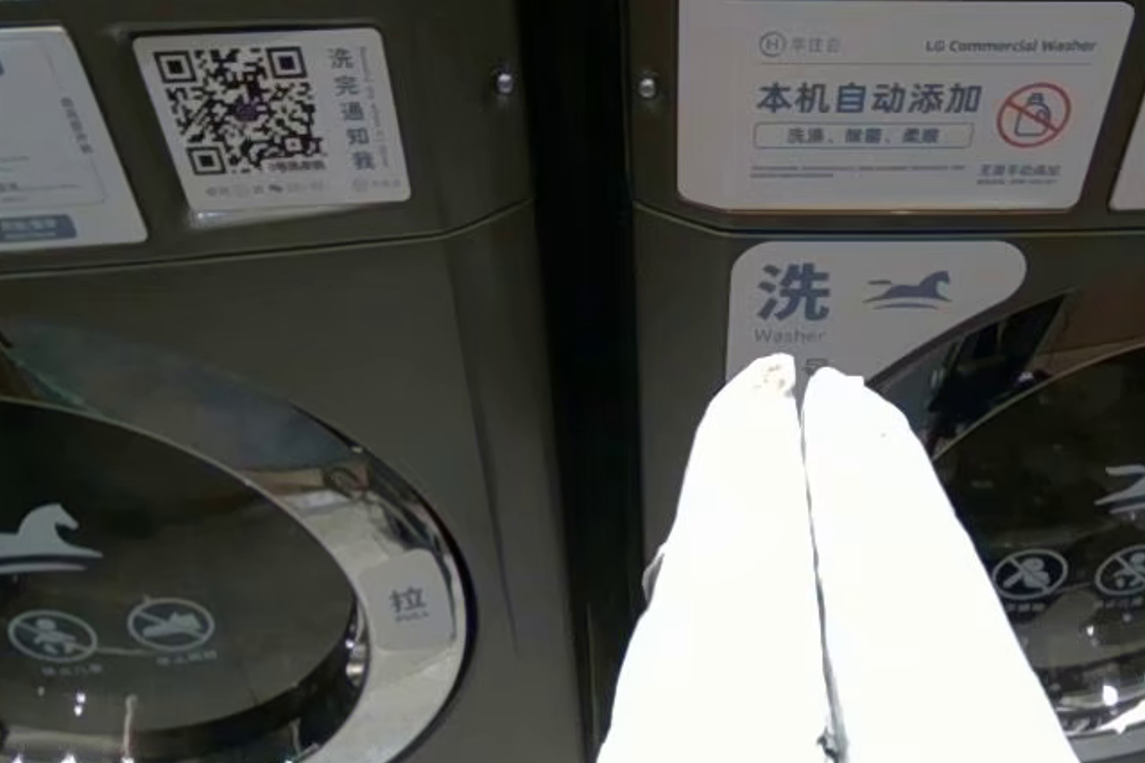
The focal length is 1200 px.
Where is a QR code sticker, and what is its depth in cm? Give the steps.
Location: (239, 92)
Edges: (169, 113), (315, 104)
Span in the image = sqrt((315 - 169)**2 + (113 - 104)**2) = 146 px
Physical span ~ 6.1 cm
Distance = focal length * physical span / span in the image = 1200 * 6.1 / 146 = 50.1 cm
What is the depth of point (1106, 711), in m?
0.98
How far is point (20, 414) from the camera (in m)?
0.63
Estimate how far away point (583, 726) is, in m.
0.98
